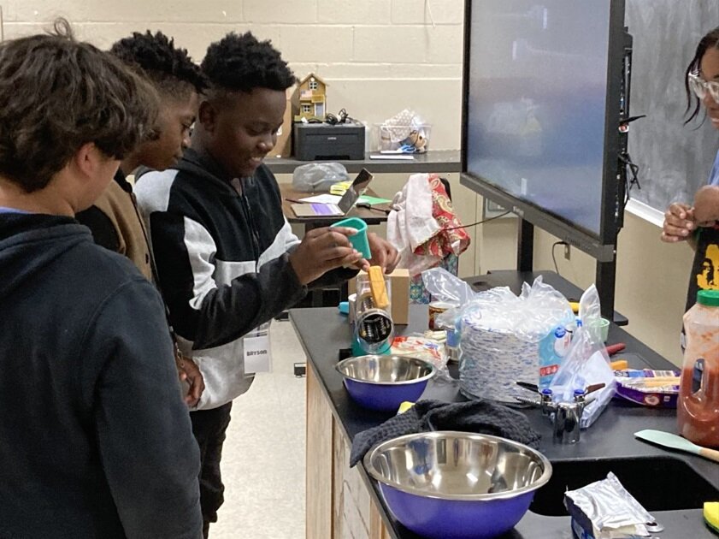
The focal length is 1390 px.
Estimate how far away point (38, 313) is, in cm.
246.4
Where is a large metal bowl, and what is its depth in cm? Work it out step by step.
Position in the image: (385, 380)
Opposite edges: (344, 379), (433, 375)
Size in the image = sqrt((433 - 344)**2 + (379 - 375)**2) = 89 px
Physical size ~ 20.1 cm
Depth = focal length * physical size / size in the image = 1390 * 20.1 / 89 = 313.9 cm
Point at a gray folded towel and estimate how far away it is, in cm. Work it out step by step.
Position in the image: (449, 421)
Opposite edges: (355, 436), (526, 417)
Size in the image = sqrt((526 - 355)**2 + (436 - 417)**2) = 172 px
Physical size ~ 34.7 cm
Depth = focal length * physical size / size in the image = 1390 * 34.7 / 172 = 280.4 cm
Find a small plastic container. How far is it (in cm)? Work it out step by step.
Position in the image: (700, 372)
Opposite edges: (698, 444), (704, 290)
Size in the image = sqrt((704 - 698)**2 + (444 - 290)**2) = 154 px
Physical size ~ 31.0 cm
Depth = focal length * physical size / size in the image = 1390 * 31.0 / 154 = 279.8 cm
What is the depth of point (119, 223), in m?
2.96
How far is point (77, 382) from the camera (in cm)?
246.9
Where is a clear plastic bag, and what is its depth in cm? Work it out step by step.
Position in the image: (497, 331)
Opposite edges: (429, 269), (539, 370)
Size in the image = sqrt((539 - 429)**2 + (370 - 269)**2) = 149 px
Physical size ~ 32.7 cm
Depth = focal length * physical size / size in the image = 1390 * 32.7 / 149 = 305.1 cm
